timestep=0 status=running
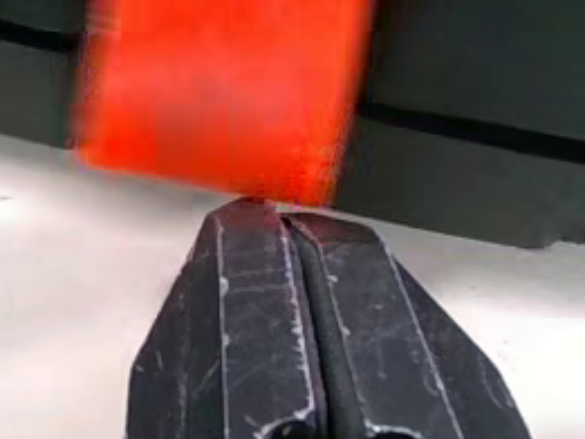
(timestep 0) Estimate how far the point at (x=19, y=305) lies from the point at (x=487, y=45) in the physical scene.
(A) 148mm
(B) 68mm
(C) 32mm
B
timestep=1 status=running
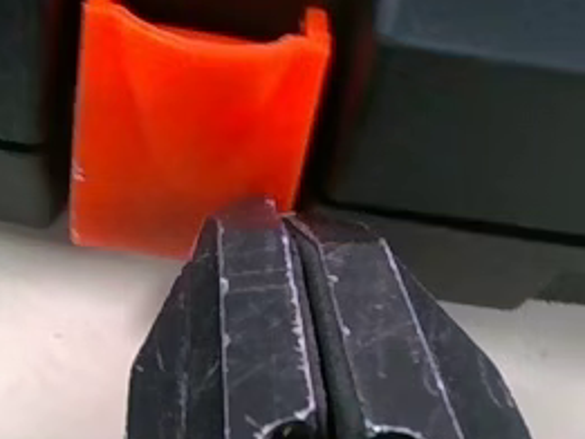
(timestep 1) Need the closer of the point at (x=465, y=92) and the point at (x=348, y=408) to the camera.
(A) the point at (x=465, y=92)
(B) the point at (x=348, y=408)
B
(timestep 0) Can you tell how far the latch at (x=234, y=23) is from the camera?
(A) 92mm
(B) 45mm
A
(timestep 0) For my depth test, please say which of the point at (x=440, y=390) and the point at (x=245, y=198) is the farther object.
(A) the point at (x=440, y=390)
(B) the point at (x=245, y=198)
B
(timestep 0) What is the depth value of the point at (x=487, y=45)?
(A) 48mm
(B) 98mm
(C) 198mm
B
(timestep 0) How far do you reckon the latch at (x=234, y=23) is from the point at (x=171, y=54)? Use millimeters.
8mm
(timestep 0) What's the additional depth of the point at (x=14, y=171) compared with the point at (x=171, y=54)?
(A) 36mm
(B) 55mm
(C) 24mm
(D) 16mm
A
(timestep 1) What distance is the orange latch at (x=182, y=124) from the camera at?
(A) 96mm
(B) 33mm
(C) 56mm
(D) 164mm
A
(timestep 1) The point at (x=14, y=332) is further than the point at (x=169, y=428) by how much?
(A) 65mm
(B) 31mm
A
